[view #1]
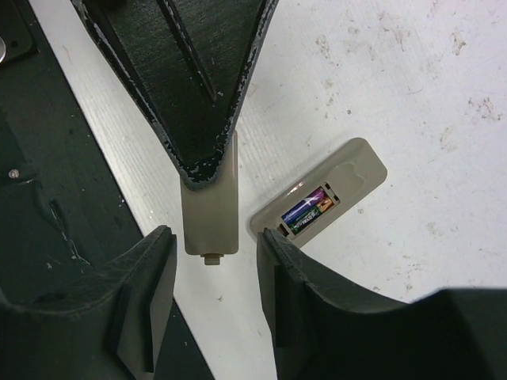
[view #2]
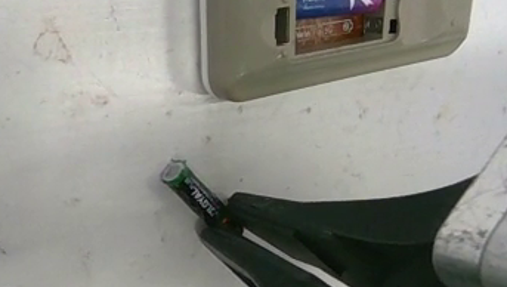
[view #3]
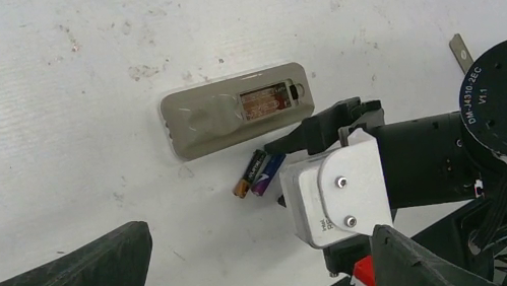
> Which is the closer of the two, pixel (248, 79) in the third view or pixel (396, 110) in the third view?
Pixel (248, 79) in the third view, by the look of it.
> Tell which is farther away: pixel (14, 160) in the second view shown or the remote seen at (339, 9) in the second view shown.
The remote seen at (339, 9) in the second view shown is deeper.
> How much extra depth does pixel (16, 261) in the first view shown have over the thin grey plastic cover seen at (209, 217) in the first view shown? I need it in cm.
by 14.2 cm
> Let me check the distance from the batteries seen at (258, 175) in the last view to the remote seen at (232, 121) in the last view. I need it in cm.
~5.5 cm
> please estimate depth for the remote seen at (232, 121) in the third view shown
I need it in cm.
Estimated at 34.0 cm.
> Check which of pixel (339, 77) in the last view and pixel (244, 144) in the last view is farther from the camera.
Pixel (339, 77) in the last view is further.
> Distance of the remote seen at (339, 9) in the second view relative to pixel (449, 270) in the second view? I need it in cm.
roughly 15.4 cm
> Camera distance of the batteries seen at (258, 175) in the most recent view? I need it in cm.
36.7 cm, roughly.
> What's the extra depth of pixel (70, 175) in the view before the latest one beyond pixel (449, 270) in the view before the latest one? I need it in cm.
It's 10.3 cm deeper.
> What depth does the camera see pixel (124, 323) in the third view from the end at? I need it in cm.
Maybe 7.1 cm.
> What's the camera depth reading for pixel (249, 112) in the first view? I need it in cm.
Roughly 31.7 cm from the viewpoint.
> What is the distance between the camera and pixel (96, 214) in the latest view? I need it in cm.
30.5 cm.
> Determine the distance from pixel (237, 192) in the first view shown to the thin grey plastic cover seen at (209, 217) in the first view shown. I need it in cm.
Just about 1.5 cm.
